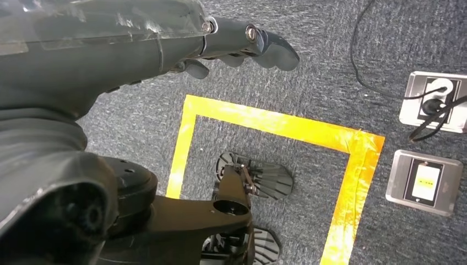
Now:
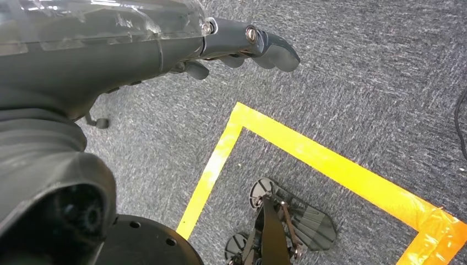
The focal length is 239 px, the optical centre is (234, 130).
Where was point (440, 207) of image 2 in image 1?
[360, 129]
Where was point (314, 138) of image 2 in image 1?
[256, 106]
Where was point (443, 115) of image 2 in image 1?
[343, 58]
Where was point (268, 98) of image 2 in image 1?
[211, 83]
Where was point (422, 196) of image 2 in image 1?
[345, 125]
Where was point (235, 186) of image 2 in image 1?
[202, 169]
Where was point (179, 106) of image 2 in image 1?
[135, 114]
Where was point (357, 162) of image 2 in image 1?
[293, 114]
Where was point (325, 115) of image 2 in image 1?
[260, 83]
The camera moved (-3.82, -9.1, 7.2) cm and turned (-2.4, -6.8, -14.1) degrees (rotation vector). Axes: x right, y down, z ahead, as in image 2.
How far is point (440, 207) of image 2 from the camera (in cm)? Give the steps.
Match in image 1: (360, 129)
Lens distortion: small
Corrected for the turn = (360, 129) rotated by (2.4, 6.8, 14.1) degrees = (396, 155)
Shift in y = 155 - 207 = -52 px
Pixels from centre = 155 - 130 = 25 px
Depth = (focal length * move down - pixels from centre * move ahead) / shift = (239 * (-9.1) - 25 * 7.2) / (-52) = (-2174.9 - 180) / (-52) = -2354.9 / (-52) = 45.3 cm
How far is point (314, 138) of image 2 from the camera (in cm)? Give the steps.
Match in image 1: (256, 106)
Lens distortion: small
Corrected for the turn = (256, 106) rotated by (2.4, 6.8, 14.1) degrees = (292, 105)
Shift in y = 105 - 138 = -33 px
Pixels from centre = 105 - 130 = -25 px
Depth = (focal length * move down - pixels from centre * move ahead) / shift = (239 * (-9.1) - (-25) * 7.2) / (-33) = (-2174.9 - (-180)) / (-33) = -1994.9 / (-33) = 60.5 cm
